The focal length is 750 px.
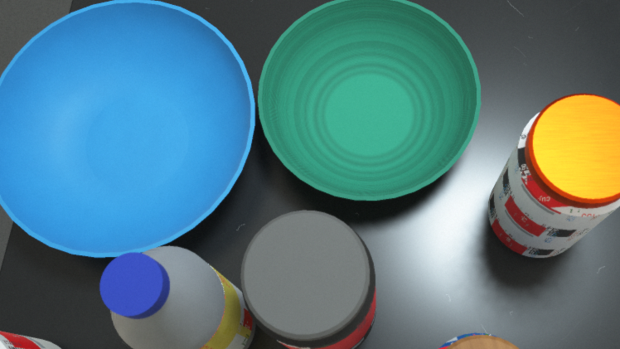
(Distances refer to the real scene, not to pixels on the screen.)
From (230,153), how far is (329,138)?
0.247 ft

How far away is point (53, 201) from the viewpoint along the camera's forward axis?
550 millimetres

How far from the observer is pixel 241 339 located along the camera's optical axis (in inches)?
19.29

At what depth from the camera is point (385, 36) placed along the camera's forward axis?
56.6 cm

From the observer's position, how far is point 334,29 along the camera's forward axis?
563mm

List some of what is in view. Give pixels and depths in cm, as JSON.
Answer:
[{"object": "bottle", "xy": [176, 307], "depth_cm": 37.7}, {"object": "jar", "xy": [310, 284], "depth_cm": 38.4}, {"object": "bowl", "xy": [118, 128], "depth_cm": 57.7}]

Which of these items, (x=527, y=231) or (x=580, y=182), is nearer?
(x=580, y=182)

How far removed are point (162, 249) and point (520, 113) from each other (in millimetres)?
294

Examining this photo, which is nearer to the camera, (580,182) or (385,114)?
(580,182)

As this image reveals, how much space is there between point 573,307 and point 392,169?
15.8 centimetres

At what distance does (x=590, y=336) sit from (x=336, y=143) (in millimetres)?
224

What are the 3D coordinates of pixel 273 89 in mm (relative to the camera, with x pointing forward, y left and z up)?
(546, 26, 62)

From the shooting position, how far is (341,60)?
0.573 m

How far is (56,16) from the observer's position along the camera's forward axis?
1.569 m

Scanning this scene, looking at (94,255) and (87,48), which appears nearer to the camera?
(94,255)

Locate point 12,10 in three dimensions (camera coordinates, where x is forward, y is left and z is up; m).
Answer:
(1.582, 0.624, 0.345)

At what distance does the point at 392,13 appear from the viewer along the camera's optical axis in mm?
554

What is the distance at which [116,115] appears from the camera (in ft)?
1.905
